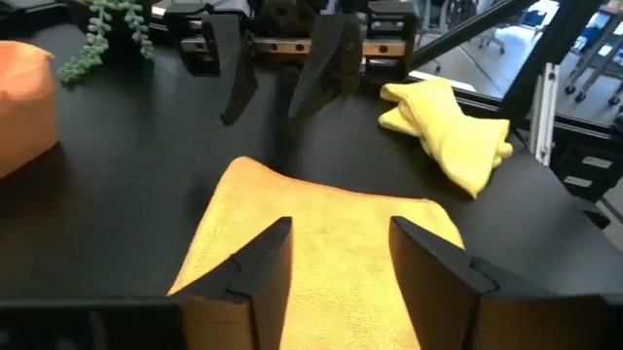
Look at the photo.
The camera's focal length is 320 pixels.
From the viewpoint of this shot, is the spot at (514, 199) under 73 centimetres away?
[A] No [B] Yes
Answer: B
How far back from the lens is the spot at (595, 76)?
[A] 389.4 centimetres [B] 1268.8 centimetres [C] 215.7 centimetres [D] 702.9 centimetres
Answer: A
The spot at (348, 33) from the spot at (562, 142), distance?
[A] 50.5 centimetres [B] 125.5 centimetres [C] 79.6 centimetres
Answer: A
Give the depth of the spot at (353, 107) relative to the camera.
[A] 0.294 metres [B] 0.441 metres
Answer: B
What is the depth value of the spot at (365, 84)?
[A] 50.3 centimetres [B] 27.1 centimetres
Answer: A
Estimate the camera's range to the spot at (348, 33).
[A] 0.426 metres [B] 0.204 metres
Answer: B
